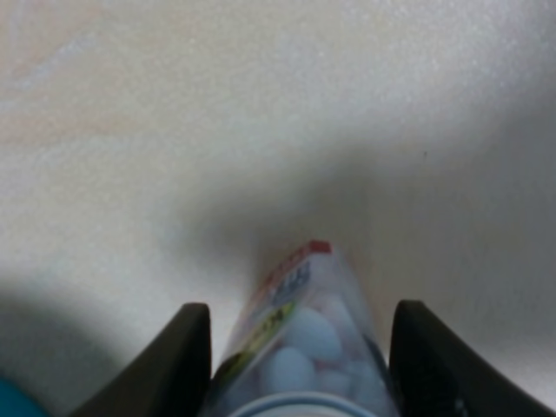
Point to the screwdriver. I can't find the screwdriver in this picture.
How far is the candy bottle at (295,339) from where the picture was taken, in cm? The camera's distance to the candy bottle at (295,339) comes out to 8.7 cm.
